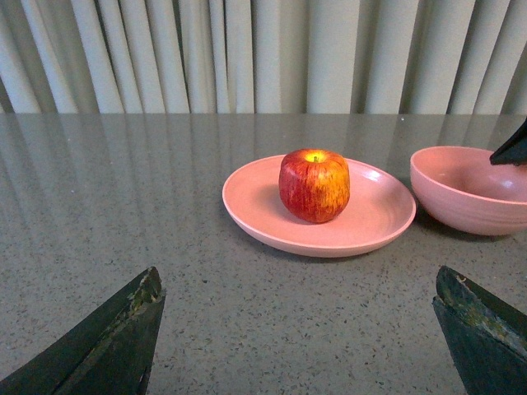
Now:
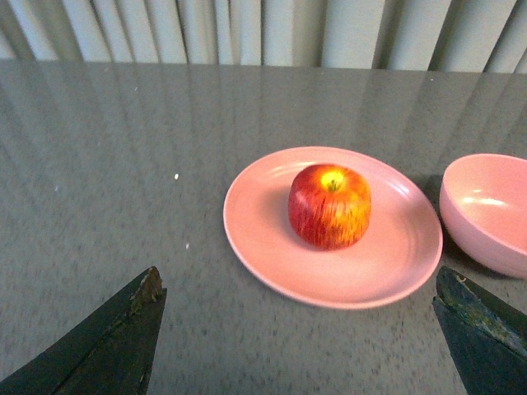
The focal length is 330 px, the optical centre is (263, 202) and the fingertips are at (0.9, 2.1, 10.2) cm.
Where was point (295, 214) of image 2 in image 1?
[284, 184]
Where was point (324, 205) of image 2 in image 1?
[307, 170]
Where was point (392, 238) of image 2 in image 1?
[373, 214]
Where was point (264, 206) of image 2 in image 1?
[259, 197]
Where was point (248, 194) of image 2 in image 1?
[244, 187]
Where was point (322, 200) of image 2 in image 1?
[306, 166]
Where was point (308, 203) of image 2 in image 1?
[294, 171]
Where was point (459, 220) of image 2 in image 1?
[428, 185]
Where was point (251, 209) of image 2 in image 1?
[247, 198]
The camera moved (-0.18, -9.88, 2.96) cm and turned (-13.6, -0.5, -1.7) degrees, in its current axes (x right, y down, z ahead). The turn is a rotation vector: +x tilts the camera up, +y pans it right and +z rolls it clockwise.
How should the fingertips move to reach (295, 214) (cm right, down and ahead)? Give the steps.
Same point in image 1: (284, 184)
Lens distortion: small
With the camera's turn undone = (284, 184) rotated by (13.6, 0.5, 1.7) degrees = (290, 104)
Disparity in y = 104 - 214 = -110 px
Pixels from centre = 104 - 202 = -98 px
Depth = (focal length * move down - pixels from centre * move ahead) / disparity = (330 * (-9.88) - (-98) * 2.96) / (-110) = (-3260.4 - (-290.08)) / (-110) = -2970.32 / (-110) = 27.0 cm
Right of the camera = (x - centre x) * depth / focal length = (295 - 263) * 27.0 / 330 = 2.6 cm
Down from the camera = (y - centre y) * depth / focal length = (214 - 202) * 27.0 / 330 = 1.0 cm
From the fingertips = (right, down, depth) - fingertips = (2.6, 1.0, 27.0) - (0.9, 2.1, 10.2) = (1.7, -1.1, 16.8) cm
Would closing now pinch that exact spot? no
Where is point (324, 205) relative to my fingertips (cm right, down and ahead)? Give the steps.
Same point in image 1: (307, 170)
Lens distortion: small
With the camera's turn undone = (307, 170) rotated by (13.6, 0.5, 1.7) degrees = (315, 89)
Disparity in y = 89 - 205 = -116 px
Pixels from centre = 89 - 202 = -113 px
Depth = (focal length * move down - pixels from centre * move ahead) / disparity = (330 * (-9.88) - (-113) * 2.96) / (-116) = (-3260.4 - (-334.48)) / (-116) = -2925.92 / (-116) = 25.2 cm
Right of the camera = (x - centre x) * depth / focal length = (324 - 263) * 25.2 / 330 = 4.7 cm
Down from the camera = (y - centre y) * depth / focal length = (205 - 202) * 25.2 / 330 = 0.2 cm
From the fingertips = (right, down, depth) - fingertips = (4.7, 0.2, 25.2) - (0.9, 2.1, 10.2) = (3.8, -1.9, 15.0) cm
Would closing now pinch that exact spot? no
